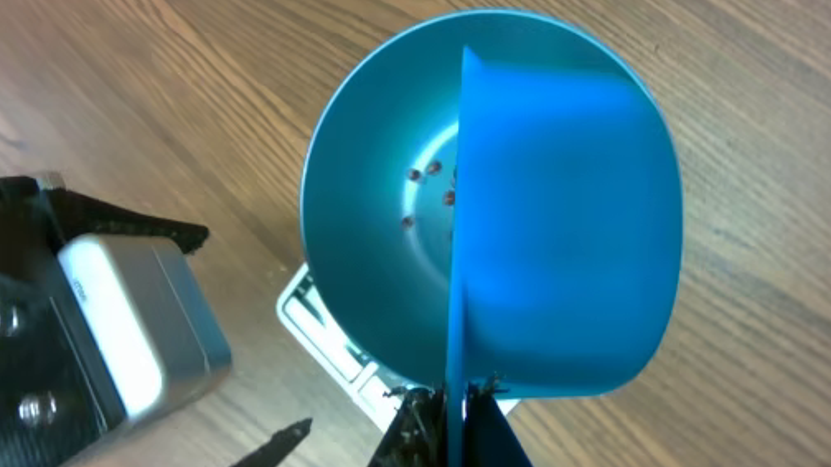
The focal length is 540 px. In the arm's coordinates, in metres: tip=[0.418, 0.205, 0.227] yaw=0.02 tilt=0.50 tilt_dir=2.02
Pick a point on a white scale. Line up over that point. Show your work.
White scale: at (366, 380)
Where the gripper would land: (552, 290)
Gap right in the picture ≈ -0.112 m
Gap up in the picture ≈ -0.058 m
Picture right, in the arm's axes = (cos(yaw), sin(yaw)) = (cos(0.02), sin(0.02)) = (1.000, 0.020)
Picture up, in the arm's axes = (-sin(yaw), cos(yaw)) = (-0.020, 1.000)
Move = gap right × picture right + gap up × picture up = -0.112 × (1.000, 0.020) + (-0.058) × (-0.020, 1.000) = (-0.111, -0.060) m
New position = tip + move = (0.418, 0.205) + (-0.111, -0.060) = (0.307, 0.145) m
Length of the move = √((-0.111)² + (-0.060)²) = 0.126 m
Lined up already (within 0.02 m)? 0.126 ≥ 0.02, so no
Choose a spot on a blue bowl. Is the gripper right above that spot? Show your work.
Blue bowl: at (375, 210)
Where the gripper would land: (552, 290)
Gap right in the picture ≈ -0.091 m
Gap up in the picture ≈ 0.045 m
Picture right, in the arm's axes = (cos(yaw), sin(yaw)) = (cos(0.02), sin(0.02)) = (1.000, 0.020)
Picture up, in the arm's axes = (-sin(yaw), cos(yaw)) = (-0.020, 1.000)
Move = gap right × picture right + gap up × picture up = -0.091 × (1.000, 0.020) + 0.045 × (-0.020, 1.000) = (-0.092, 0.043) m
New position = tip + move = (0.418, 0.205) + (-0.092, 0.043) = (0.326, 0.248) m
Length of the move = √((-0.092)² + 0.043²) = 0.102 m
Lined up (within 0.02 m)? 0.102 ≥ 0.02, so no
